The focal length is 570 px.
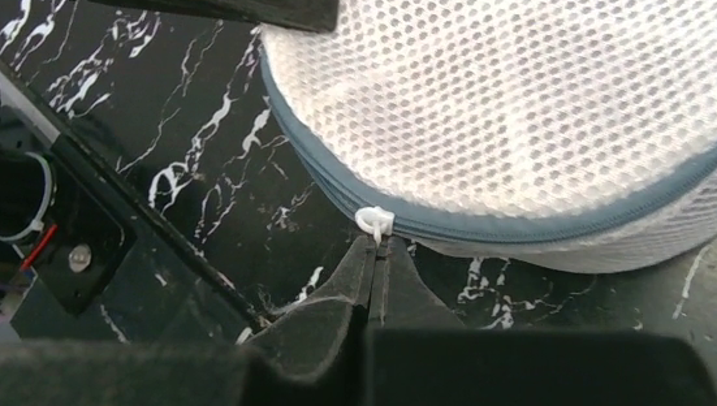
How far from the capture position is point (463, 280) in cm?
28.0

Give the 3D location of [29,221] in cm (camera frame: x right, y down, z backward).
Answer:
(-22.6, 1.2, -40.7)

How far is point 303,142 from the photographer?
163 mm

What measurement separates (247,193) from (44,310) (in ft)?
0.60

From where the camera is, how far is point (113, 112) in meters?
0.43

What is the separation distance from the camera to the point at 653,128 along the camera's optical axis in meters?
0.13

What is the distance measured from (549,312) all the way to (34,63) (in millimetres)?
454

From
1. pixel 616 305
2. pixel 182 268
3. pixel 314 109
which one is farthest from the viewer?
pixel 182 268

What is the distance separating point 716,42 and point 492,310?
6.66 inches

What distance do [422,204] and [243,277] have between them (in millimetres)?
216

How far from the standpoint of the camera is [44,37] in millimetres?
486

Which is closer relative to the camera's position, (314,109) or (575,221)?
(575,221)

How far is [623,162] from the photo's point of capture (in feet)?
0.44

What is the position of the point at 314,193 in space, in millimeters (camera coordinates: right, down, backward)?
(-25, -6, -332)

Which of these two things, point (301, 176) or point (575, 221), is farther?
point (301, 176)

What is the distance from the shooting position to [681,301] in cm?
23.4

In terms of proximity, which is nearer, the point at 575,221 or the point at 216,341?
the point at 575,221

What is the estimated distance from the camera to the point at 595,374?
0.03m

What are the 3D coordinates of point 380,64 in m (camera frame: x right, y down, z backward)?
(0.007, -0.042, -0.169)

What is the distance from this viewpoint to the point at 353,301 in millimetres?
99

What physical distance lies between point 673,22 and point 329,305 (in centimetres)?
11.4

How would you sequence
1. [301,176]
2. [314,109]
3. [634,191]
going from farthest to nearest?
[301,176]
[314,109]
[634,191]

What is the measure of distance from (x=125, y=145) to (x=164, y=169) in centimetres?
4.5
